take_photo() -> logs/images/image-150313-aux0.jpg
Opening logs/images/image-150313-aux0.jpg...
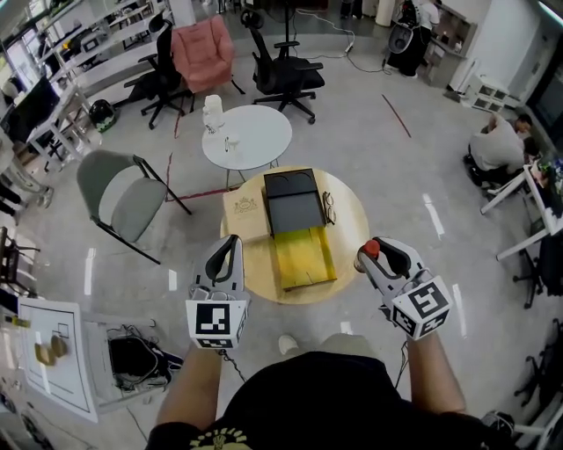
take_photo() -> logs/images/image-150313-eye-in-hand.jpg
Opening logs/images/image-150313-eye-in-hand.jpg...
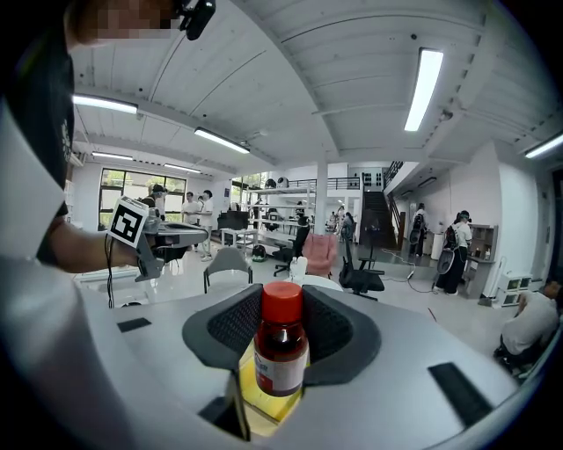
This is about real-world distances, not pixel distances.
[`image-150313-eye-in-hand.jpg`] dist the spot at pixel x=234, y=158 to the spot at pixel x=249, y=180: 1.68 meters.
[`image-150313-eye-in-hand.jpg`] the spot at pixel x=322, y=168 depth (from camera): 3.15 meters.
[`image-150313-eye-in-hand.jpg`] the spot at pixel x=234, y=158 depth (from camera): 3.89 meters.
